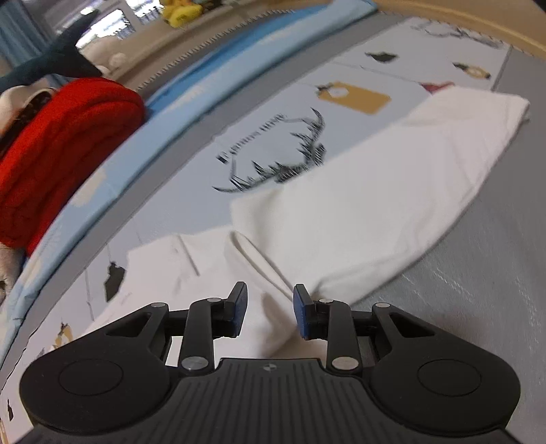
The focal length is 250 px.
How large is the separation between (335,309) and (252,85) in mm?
513

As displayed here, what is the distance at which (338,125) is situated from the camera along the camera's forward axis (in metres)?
0.315

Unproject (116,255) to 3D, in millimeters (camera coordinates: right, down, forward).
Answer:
(-239, 42, 346)

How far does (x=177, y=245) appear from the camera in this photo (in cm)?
30.2

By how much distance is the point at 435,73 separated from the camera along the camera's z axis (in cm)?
31.1

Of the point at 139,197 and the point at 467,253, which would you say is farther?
the point at 139,197

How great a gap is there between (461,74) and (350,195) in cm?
35.2

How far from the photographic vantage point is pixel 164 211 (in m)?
0.352

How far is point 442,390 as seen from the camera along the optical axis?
40 millimetres

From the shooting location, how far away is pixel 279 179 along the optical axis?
11.74 inches

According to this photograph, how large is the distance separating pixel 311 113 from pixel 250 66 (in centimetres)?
26.6

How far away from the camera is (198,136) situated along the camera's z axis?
43.4 centimetres

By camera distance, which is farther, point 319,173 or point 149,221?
point 149,221

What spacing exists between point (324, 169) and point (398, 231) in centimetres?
11.3

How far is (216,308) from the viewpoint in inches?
3.82

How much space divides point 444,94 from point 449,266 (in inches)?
10.83

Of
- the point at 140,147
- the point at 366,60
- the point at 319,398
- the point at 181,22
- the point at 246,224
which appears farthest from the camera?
the point at 181,22

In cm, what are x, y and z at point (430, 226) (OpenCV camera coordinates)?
(14.5, -0.3, 19.9)

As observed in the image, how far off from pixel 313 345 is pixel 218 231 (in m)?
0.165

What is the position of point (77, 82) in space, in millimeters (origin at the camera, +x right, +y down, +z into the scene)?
(-560, -426, 487)

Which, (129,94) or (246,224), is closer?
(246,224)

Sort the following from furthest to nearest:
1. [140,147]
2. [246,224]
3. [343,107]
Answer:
[140,147]
[343,107]
[246,224]

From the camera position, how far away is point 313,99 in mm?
369
